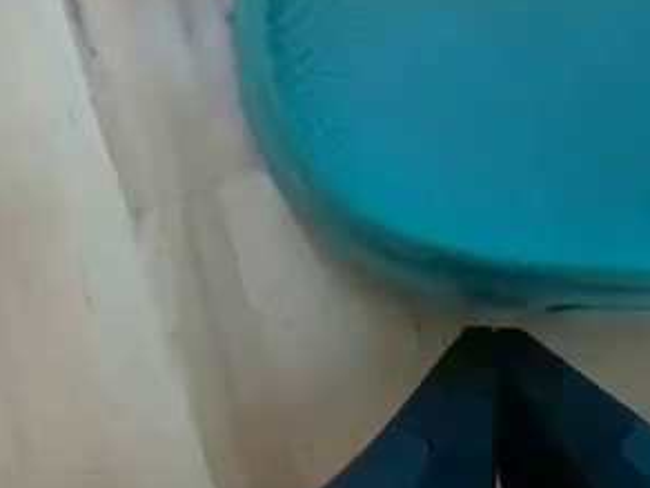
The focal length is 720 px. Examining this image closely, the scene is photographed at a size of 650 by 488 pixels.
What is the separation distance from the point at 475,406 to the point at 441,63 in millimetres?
63

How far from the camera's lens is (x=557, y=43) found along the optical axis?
11.7 cm

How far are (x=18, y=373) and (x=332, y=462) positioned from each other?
4.9 centimetres

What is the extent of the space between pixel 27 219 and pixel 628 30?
0.340 ft

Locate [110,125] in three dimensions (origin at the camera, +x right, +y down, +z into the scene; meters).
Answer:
(-0.035, -0.020, 0.126)

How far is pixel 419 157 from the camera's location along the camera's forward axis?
115 millimetres

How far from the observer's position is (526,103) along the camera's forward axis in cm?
11.6

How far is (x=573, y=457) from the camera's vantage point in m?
0.065

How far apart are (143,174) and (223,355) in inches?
1.28

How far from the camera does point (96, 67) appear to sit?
0.422 feet

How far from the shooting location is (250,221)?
12.0cm

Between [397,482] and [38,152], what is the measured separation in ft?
0.293

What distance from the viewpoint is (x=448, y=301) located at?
0.373ft

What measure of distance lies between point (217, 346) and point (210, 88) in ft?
0.143

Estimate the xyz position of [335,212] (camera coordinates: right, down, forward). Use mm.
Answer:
(2, -5, 115)

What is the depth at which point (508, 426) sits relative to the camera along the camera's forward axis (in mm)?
86

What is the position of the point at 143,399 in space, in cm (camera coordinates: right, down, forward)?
(-2.7, 2.4, 11.5)

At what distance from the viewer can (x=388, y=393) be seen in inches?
4.41
